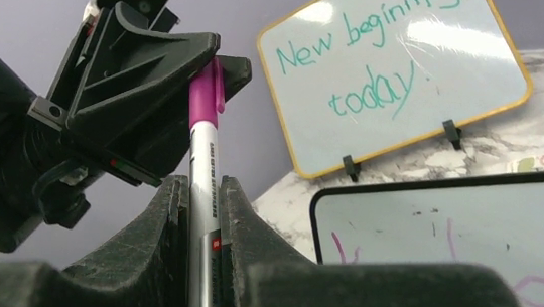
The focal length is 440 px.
How long would a straight line from the spot at (162, 171) to the spot at (81, 97) be?
A) 55 millimetres
B) 34 millimetres
C) 13 millimetres
D) 21 millimetres

A)

What's the depth to the spot at (394, 78)?
A) 661 millimetres
B) 367 millimetres
C) 204 millimetres

A)

I'm trying to figure out how much farther back the spot at (327, 143) is than the spot at (512, 152). Any idea?
A) 88 millimetres
B) 148 millimetres

B)

distance from camera to the spot at (162, 171)?
A) 651 millimetres
B) 223 millimetres
C) 381 millimetres

B)

Distance to the spot at (81, 97) exceeds distance to the spot at (451, 277) by how much?
A) 166 millimetres
B) 105 millimetres

A)

